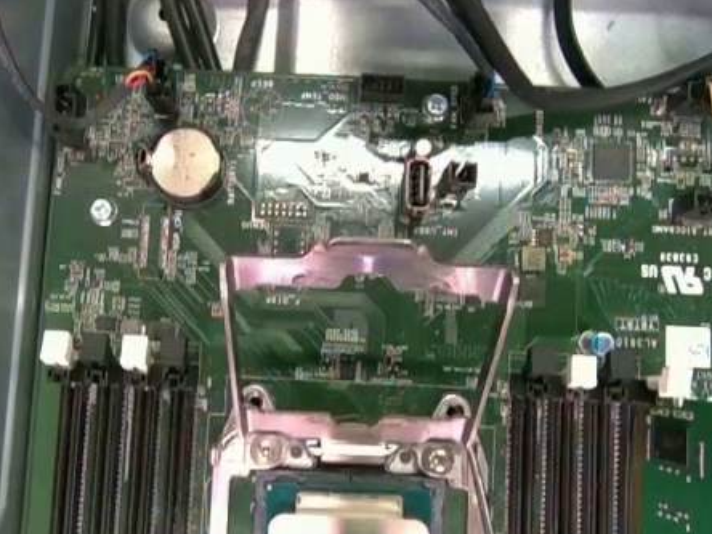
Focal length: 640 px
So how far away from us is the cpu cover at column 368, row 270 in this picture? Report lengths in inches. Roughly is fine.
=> 7in.
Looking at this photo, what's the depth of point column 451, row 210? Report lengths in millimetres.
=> 187mm.
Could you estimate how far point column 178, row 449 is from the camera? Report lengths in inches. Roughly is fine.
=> 7in.
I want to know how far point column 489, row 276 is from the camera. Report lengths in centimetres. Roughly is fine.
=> 18cm.
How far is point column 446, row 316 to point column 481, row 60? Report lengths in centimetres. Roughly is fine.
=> 7cm.
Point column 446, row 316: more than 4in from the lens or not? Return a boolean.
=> True
